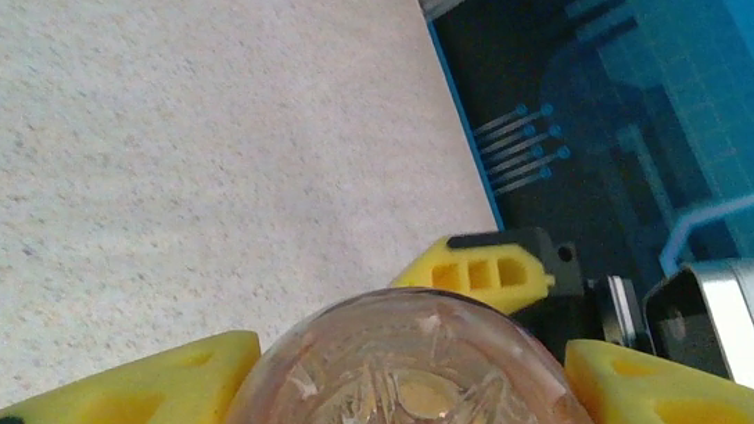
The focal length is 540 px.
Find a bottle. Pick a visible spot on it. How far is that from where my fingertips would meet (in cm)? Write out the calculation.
Where the fingertips would meet: at (410, 366), depth: about 9.3 cm
Bottle: at (405, 394), depth: about 7.8 cm
Forward = object depth - fingertip depth = 7.8 - 9.3 = -1.5 cm
Right of the fingertips: about -0.1 cm
Down from the fingertips: about -0.1 cm
Total distance = sqrt(forward^2 + right^2 + down^2) = sqrt((-1.5)^2 + (-0.1)^2 + (-0.1)^2) = 1.5 cm
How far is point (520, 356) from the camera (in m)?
0.080
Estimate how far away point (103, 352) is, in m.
0.342
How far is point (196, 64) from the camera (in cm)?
49.8
